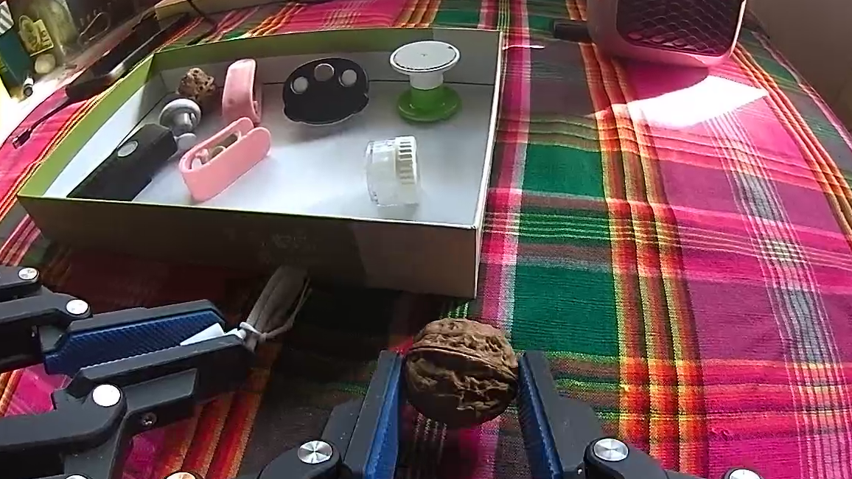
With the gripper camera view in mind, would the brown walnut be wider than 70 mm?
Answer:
Nope.
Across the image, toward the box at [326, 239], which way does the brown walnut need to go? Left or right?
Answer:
Left.
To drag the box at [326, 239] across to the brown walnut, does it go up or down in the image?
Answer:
Down.
